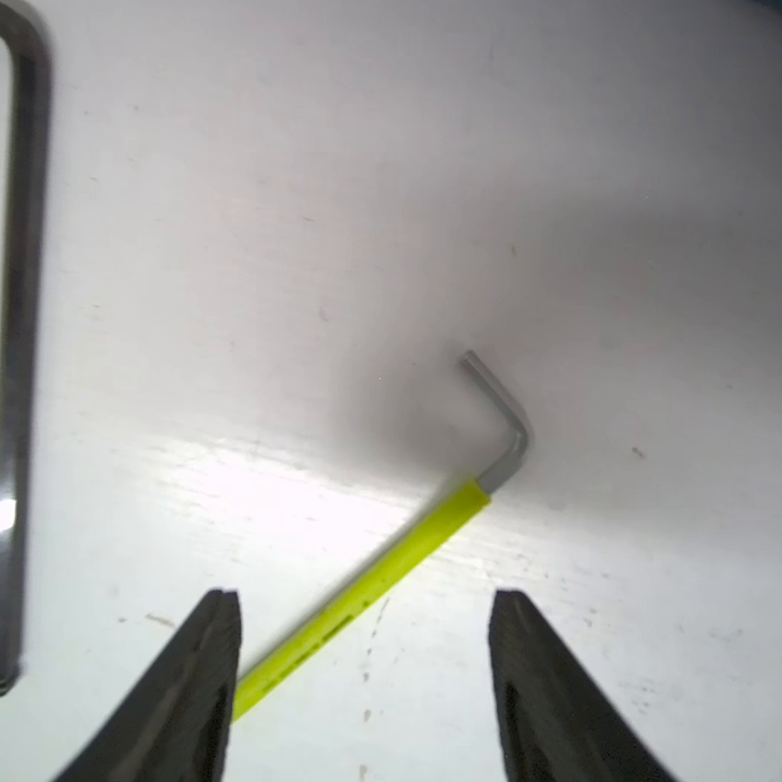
Distance from the end of the fingers to the black hex key seen at (21, 322), please.
1: 12.6cm 2: 27.1cm 3: 39.8cm 4: 18.5cm
1
